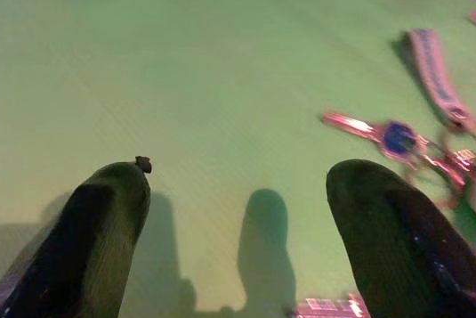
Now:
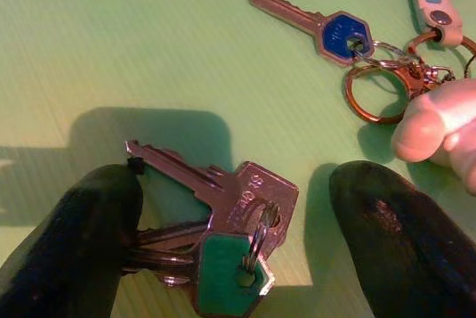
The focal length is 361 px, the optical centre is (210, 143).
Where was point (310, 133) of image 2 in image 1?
hidden
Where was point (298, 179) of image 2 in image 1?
hidden
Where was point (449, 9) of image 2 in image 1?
[462, 105]
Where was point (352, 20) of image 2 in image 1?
[401, 125]
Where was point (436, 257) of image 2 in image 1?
on the gripper
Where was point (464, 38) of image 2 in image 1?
out of view
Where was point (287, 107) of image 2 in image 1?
hidden
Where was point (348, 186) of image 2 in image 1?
on the gripper
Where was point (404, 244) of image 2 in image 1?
on the gripper
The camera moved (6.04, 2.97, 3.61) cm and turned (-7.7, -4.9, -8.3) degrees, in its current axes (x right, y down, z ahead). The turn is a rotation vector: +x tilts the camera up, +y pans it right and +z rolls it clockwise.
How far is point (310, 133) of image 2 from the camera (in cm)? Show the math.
Same point in image 1: hidden, so can't triangulate
Depth ≈ 12.1 cm
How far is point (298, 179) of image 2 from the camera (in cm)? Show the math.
Same point in image 1: hidden, so can't triangulate
Depth ≈ 11.4 cm
